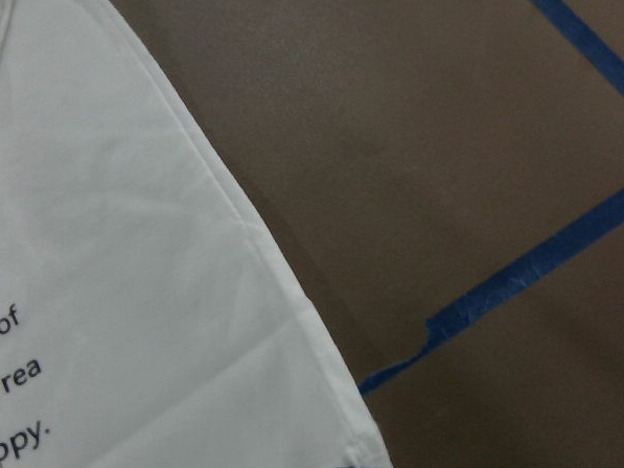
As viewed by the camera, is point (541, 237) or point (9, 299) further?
point (9, 299)

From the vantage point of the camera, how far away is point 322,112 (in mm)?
205

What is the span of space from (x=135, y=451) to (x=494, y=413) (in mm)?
133

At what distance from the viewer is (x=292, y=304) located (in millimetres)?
187

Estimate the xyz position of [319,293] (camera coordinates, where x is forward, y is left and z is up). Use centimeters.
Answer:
(18.5, -0.3, -2.3)

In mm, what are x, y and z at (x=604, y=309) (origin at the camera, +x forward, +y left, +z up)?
(169, -103, -27)

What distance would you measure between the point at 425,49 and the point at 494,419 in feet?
0.49

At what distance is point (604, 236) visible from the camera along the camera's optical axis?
0.18 meters

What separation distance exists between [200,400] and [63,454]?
0.193 feet

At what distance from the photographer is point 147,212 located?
0.21m

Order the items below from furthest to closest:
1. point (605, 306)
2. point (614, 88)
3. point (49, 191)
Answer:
point (49, 191)
point (614, 88)
point (605, 306)

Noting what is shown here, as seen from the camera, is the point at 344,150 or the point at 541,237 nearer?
the point at 541,237

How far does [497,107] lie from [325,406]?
0.14 metres

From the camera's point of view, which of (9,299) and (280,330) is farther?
(9,299)

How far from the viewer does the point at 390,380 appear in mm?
173

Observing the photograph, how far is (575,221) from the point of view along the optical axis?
178 mm

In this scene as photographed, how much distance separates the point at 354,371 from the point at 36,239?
0.15 meters

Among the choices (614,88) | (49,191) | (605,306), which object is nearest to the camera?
(605,306)

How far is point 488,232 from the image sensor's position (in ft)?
0.60

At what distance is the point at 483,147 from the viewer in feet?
0.63

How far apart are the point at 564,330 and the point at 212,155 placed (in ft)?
0.50

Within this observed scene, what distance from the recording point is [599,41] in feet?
0.64

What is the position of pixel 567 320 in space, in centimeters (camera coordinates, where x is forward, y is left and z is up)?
(17.0, -9.0, -3.1)
